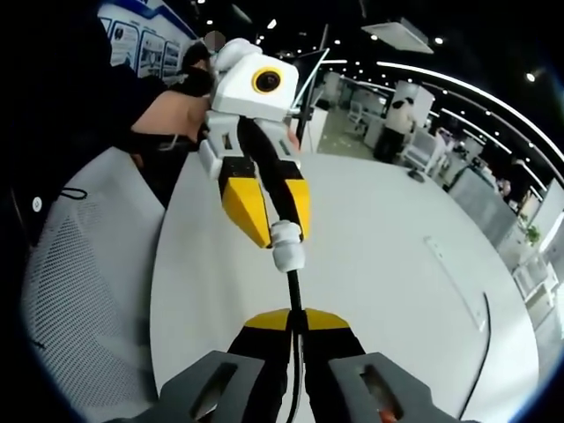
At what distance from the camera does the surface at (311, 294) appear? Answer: 25 cm.
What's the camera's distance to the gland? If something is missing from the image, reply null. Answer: 11 cm.
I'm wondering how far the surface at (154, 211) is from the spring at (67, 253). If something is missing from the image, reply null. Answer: null
